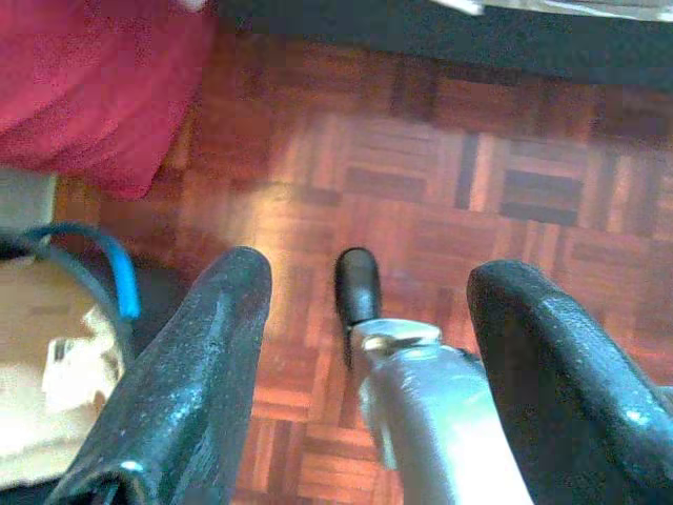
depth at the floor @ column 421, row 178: 68.0 cm
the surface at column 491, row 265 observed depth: 9.7 cm
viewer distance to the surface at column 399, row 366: 30.1 cm
